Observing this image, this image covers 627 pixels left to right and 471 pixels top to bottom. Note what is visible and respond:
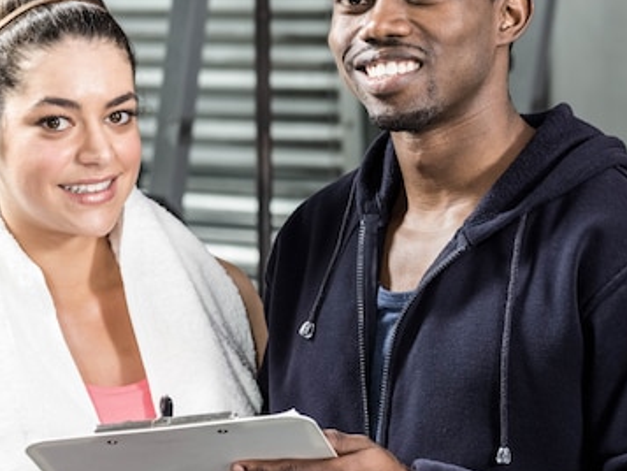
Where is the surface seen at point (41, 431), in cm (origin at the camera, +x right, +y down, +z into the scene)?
(-30, 22, 201)

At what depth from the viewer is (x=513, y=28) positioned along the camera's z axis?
6.28 feet

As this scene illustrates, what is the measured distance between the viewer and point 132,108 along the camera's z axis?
2.07m

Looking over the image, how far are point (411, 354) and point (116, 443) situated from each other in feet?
1.11

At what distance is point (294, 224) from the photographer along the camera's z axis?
2.08m

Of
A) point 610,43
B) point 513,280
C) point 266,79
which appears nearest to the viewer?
point 513,280

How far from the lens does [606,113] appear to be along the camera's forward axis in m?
4.43

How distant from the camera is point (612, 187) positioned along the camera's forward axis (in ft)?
5.89

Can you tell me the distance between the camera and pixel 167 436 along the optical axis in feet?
5.42

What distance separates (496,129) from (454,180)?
7cm

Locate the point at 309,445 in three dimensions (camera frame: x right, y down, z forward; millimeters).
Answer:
(-3, 192, 1640)

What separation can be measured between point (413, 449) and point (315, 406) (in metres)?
0.16

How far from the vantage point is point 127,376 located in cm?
210

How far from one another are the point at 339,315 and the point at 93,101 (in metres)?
0.37

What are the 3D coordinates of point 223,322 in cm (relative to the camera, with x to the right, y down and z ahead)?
(-11, 11, 219)

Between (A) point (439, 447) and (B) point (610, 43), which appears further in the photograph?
(B) point (610, 43)

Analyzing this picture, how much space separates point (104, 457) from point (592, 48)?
9.76ft

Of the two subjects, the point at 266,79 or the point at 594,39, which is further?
the point at 594,39

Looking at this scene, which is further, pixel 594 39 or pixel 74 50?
pixel 594 39

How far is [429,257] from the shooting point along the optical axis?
6.26 feet

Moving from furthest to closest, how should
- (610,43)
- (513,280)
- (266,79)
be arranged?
(610,43), (266,79), (513,280)

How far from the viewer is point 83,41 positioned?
2043mm

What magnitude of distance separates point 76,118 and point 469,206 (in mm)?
461
